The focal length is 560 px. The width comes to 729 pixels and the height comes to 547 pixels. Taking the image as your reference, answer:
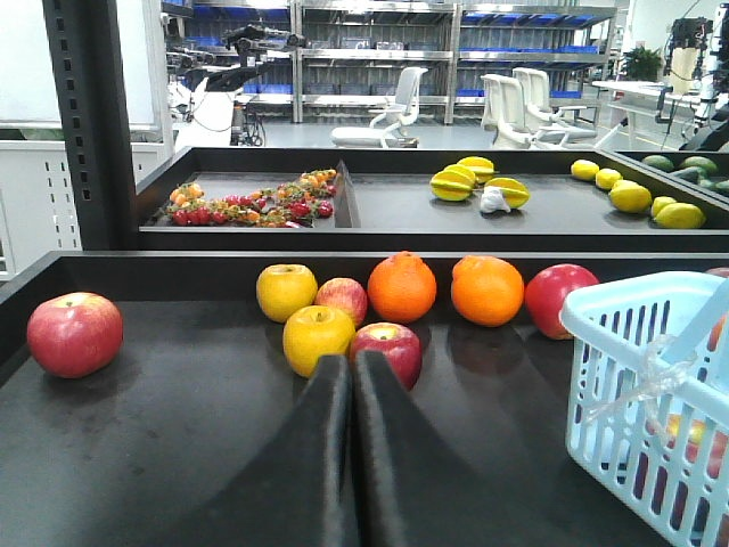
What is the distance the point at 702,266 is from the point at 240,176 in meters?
1.10

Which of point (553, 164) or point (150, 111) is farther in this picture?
point (553, 164)

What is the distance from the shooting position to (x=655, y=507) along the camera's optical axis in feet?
1.44

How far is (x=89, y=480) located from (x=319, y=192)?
95.8 centimetres

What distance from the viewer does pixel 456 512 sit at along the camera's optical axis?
6.4cm

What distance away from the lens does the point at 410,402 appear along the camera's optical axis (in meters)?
0.09

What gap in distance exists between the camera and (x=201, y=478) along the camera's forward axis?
1.616 ft

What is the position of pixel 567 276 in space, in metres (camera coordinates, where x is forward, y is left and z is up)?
(0.714, -0.275, -0.036)

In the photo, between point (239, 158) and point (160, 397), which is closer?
point (160, 397)

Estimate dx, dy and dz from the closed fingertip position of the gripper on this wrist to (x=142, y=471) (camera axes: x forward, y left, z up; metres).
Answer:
(0.375, 0.183, -0.166)

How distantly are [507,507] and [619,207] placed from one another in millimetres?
1361

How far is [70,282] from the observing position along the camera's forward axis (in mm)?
799

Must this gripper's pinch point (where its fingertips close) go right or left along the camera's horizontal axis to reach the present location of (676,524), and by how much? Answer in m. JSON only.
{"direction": "right", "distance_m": 0.243}

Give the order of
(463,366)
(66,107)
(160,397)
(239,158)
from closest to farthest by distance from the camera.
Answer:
(160,397) < (463,366) < (66,107) < (239,158)

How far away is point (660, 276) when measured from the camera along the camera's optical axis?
1.791ft

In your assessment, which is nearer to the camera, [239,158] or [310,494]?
[310,494]

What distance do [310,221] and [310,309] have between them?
0.55 metres

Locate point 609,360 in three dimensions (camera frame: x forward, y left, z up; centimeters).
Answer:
(43.7, -20.0, -8.7)

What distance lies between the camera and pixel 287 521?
0.200 ft

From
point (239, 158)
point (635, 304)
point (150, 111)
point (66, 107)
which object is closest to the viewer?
point (635, 304)

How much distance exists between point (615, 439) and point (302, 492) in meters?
0.46

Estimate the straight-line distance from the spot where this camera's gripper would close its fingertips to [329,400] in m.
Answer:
0.03

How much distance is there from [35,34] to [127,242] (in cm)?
87.8

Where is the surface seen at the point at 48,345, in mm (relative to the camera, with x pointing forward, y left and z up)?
(587, 315, -102)

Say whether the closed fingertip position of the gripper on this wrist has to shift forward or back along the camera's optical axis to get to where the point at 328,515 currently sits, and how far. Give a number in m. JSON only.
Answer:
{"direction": "back", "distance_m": 0.058}

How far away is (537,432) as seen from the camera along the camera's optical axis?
1.851ft

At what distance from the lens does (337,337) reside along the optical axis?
0.62m
